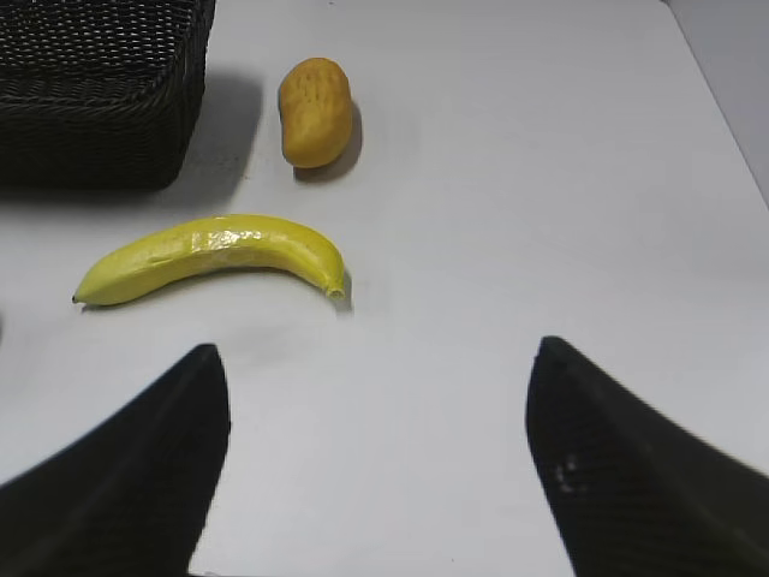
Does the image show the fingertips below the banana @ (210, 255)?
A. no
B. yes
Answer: B. yes
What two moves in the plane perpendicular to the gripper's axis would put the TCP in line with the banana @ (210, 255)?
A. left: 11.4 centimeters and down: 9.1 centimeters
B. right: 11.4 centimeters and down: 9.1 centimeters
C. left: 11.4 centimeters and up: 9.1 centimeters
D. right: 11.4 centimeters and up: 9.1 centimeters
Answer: A. left: 11.4 centimeters and down: 9.1 centimeters
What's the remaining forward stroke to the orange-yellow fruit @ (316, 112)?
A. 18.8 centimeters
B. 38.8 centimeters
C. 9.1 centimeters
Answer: B. 38.8 centimeters
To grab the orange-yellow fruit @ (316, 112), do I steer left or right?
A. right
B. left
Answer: B. left
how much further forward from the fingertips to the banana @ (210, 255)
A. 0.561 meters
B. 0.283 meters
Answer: B. 0.283 meters
